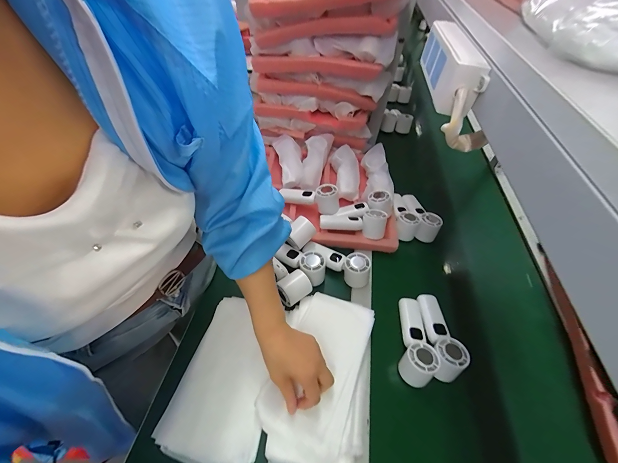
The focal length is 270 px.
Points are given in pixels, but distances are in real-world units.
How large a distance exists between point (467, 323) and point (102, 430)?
63.4 cm

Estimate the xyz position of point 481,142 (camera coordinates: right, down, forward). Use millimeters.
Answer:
(187, -96, 298)

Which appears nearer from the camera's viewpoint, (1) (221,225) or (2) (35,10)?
(2) (35,10)

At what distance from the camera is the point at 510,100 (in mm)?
225

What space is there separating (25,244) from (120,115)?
102mm

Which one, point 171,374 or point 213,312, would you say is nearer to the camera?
point 171,374

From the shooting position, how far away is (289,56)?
68.9 cm

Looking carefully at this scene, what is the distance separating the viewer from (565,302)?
0.585 m

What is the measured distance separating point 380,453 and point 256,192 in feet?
1.642

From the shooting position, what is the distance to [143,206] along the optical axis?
248 millimetres

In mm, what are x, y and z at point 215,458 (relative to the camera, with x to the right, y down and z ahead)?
(-131, 318, 383)

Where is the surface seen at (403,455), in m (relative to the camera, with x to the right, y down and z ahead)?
(0.163, 0.384, 0.470)

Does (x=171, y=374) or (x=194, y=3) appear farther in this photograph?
(x=171, y=374)

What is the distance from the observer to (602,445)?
0.440 meters

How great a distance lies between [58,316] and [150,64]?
21.5 cm

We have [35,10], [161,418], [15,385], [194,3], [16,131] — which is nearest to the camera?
[35,10]

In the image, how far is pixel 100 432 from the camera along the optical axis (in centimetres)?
36.8

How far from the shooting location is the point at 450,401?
47.3 centimetres

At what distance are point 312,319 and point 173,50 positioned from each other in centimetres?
45.5

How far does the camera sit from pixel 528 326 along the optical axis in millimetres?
593

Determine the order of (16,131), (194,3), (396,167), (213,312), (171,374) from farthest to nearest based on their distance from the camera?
(396,167) > (213,312) > (171,374) > (194,3) > (16,131)

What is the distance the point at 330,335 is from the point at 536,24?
1.591ft

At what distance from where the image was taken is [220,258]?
0.389 meters
